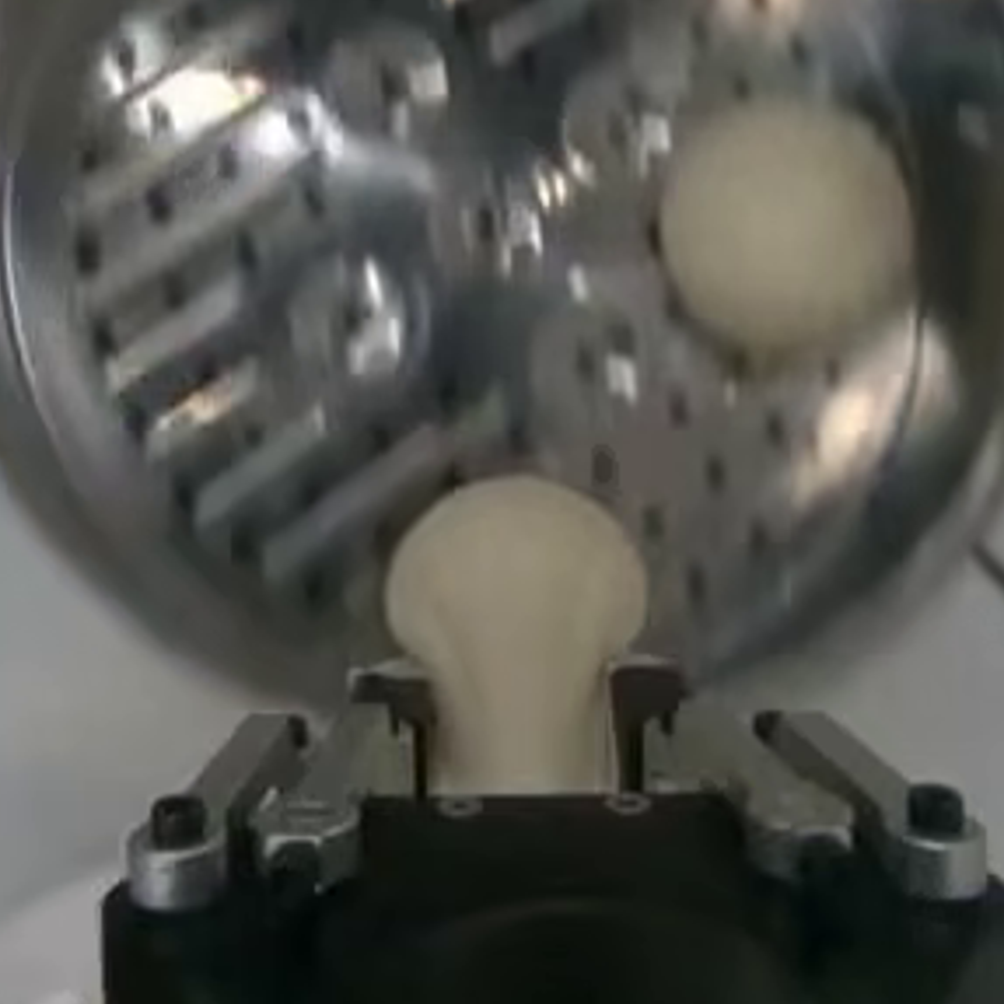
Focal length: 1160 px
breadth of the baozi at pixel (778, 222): 70 millimeters
